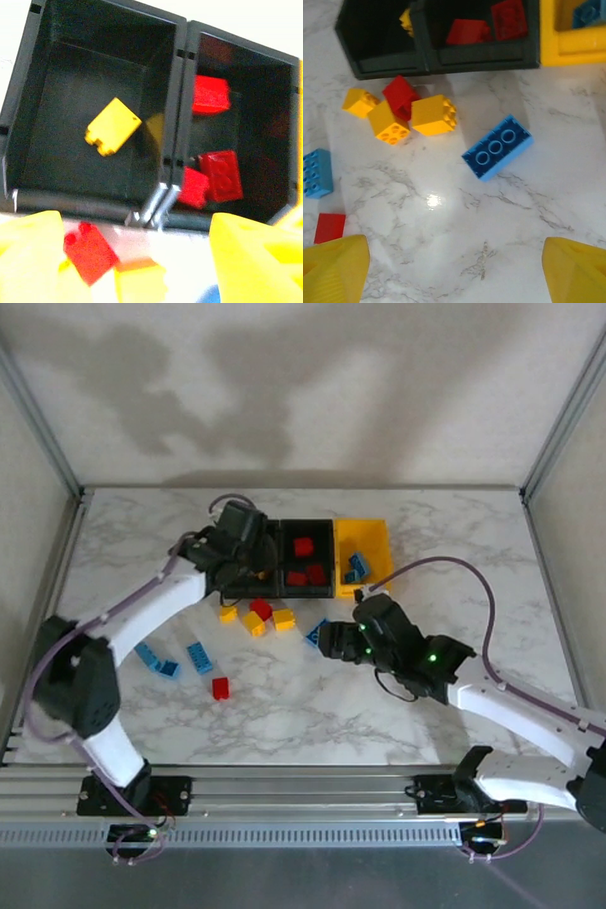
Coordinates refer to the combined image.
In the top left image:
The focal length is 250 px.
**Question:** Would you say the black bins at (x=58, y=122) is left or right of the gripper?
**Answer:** For the black bins at (x=58, y=122), it's left.

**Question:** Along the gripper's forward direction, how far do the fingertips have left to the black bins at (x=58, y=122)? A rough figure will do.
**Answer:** That'd be 15 cm.

